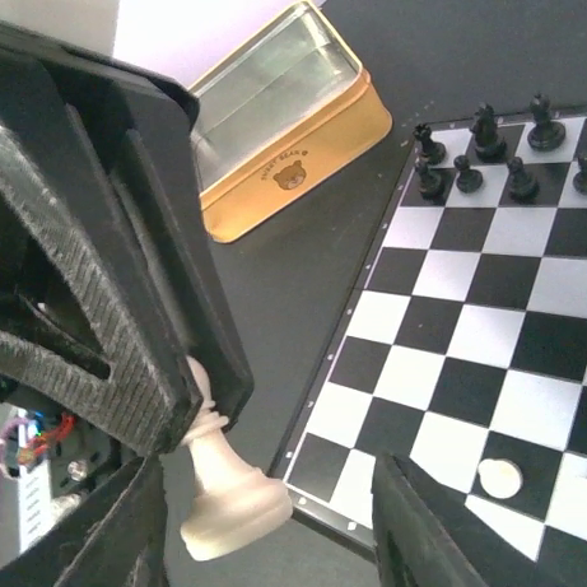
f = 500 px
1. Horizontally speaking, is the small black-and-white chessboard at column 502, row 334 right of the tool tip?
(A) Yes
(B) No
(A)
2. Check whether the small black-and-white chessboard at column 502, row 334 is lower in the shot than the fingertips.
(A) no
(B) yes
(A)
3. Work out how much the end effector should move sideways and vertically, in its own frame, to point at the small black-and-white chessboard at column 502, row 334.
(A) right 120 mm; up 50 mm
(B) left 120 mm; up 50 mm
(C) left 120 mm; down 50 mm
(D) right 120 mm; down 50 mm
(D)
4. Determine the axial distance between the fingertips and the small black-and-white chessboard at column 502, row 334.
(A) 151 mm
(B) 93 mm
(A)
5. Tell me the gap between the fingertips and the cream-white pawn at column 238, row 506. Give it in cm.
1.8 cm
